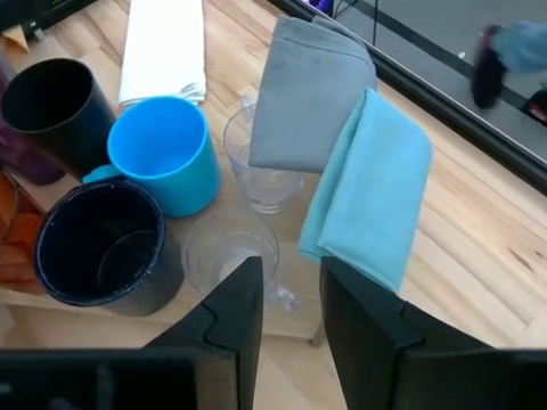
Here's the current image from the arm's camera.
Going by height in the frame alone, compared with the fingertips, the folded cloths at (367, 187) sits higher.
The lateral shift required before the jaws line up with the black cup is 19.4 cm to the left.
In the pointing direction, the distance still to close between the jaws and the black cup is 24.1 cm.
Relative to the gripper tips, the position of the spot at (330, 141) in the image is higher.
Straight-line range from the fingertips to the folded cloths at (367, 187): 13.3 cm.
